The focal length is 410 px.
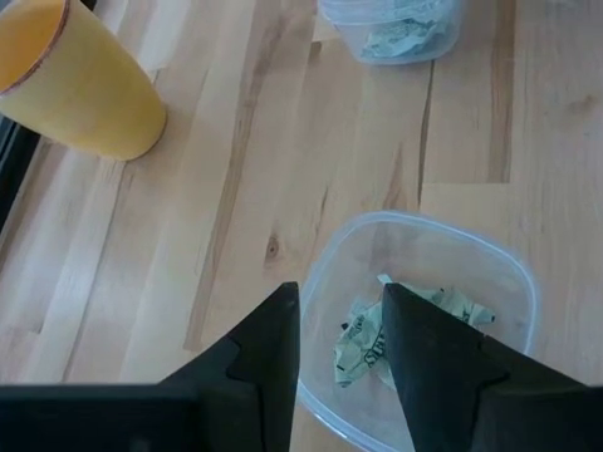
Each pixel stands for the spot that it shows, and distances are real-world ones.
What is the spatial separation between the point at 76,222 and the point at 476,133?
0.975 feet

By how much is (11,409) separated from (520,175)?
22.0cm

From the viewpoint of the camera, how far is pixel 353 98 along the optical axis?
10.22 inches

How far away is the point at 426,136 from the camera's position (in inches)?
9.08

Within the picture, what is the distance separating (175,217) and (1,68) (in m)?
0.145

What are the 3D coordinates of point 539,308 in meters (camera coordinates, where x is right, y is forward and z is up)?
(0.107, 0.180, -0.037)

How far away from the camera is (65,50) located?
232mm

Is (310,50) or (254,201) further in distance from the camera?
(310,50)

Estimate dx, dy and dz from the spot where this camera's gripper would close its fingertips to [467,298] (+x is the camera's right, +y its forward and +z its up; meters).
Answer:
(0.068, 0.082, -0.014)

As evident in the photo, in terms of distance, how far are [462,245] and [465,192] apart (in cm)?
2.9

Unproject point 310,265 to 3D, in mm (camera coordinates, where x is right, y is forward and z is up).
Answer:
(5, 231, -22)

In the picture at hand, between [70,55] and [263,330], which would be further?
[70,55]

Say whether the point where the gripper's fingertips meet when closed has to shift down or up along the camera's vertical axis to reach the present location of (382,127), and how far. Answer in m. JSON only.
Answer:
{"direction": "up", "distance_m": 0.079}

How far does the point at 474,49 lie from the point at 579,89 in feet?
0.204

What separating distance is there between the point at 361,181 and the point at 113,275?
18.6 cm

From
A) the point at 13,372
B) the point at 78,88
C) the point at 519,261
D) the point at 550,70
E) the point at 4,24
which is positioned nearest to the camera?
the point at 519,261

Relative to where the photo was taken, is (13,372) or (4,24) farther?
(13,372)

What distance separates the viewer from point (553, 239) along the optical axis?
187mm

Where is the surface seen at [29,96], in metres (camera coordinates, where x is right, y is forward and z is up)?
(-0.157, 0.235, 0.075)

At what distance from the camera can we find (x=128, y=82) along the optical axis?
27.7 cm

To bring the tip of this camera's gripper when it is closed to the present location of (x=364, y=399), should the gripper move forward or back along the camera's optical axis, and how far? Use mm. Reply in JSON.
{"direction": "forward", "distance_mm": 83}

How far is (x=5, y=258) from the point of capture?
0.344 metres

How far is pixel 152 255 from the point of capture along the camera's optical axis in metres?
0.280

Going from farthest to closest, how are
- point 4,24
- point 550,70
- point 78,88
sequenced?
1. point 4,24
2. point 78,88
3. point 550,70

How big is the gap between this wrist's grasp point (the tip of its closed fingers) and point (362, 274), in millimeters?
110

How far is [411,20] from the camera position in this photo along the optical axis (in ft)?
0.703

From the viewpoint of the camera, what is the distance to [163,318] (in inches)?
10.17
